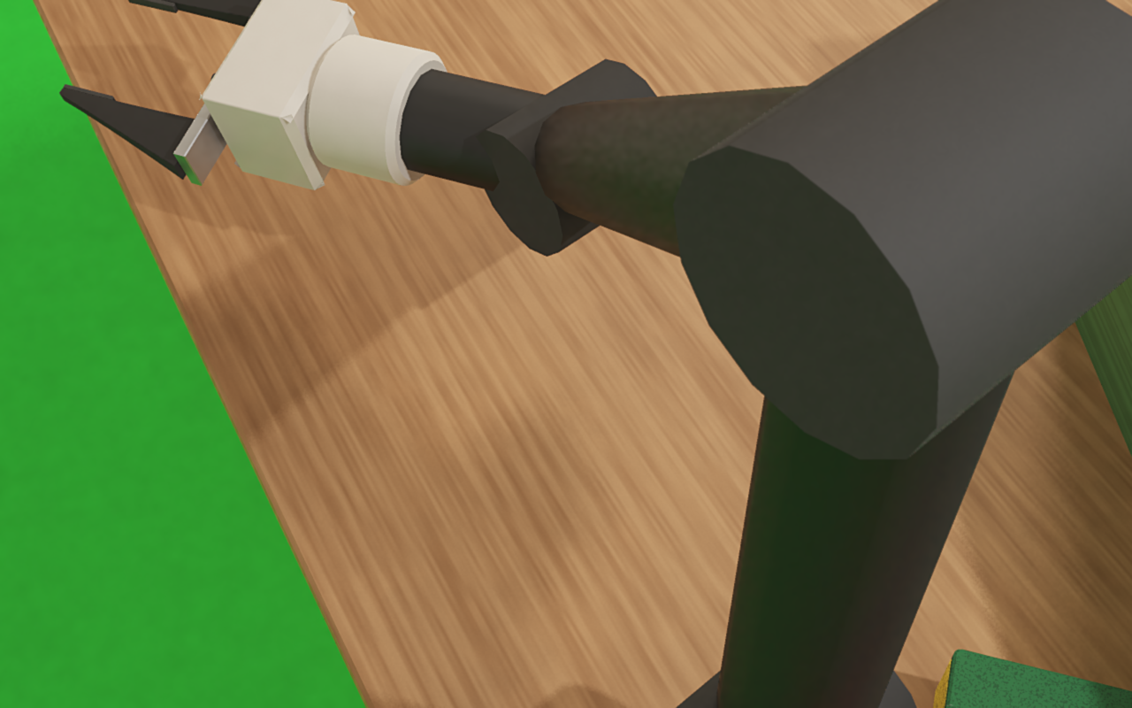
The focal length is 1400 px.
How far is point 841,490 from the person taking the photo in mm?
265

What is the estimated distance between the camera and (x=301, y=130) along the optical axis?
1.914 feet

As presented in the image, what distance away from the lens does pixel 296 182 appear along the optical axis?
2.018ft

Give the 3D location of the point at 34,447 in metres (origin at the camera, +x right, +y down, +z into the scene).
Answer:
(-0.607, 0.106, 1.592)

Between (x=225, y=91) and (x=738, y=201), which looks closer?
(x=738, y=201)

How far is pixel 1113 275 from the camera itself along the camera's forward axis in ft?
0.724

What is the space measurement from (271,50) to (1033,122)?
44.0 centimetres

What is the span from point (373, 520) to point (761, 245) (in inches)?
15.78

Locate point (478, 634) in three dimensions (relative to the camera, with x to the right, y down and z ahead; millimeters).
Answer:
(-35, 113, 561)

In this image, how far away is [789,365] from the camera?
0.760 ft

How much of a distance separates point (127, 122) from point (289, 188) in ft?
0.361

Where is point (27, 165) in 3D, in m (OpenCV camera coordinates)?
(-0.715, -0.251, 1.855)

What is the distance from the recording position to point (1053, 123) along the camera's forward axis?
207mm

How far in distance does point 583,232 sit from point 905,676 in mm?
216

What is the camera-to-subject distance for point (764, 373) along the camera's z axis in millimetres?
240

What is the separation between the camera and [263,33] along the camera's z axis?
596 mm

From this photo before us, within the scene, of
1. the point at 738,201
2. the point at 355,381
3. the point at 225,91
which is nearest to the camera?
the point at 738,201

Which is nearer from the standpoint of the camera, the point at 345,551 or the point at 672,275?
the point at 345,551

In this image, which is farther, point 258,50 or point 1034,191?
point 258,50

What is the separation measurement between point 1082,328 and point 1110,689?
19.5 cm

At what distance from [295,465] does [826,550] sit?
36.8 centimetres

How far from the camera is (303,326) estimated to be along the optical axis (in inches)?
25.78

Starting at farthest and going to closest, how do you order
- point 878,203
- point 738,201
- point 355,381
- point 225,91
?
point 355,381
point 225,91
point 738,201
point 878,203
